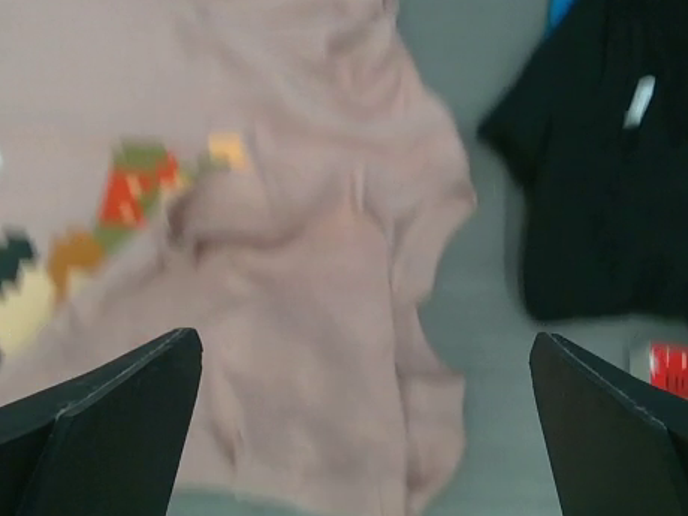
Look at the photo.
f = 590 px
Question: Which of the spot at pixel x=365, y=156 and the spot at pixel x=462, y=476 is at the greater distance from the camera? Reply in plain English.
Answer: Looks like the spot at pixel x=365, y=156.

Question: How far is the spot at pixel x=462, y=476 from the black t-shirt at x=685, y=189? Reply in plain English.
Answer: Looks like 8.9 inches.

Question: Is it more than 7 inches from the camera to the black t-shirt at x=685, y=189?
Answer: yes

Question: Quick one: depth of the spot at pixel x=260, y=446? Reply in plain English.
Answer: I'd say 12.6 inches.

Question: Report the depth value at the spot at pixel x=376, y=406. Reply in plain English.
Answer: 13.0 inches from the camera.

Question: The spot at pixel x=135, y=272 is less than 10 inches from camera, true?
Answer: no

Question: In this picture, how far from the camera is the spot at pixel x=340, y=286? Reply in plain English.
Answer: I'd estimate 14.2 inches.

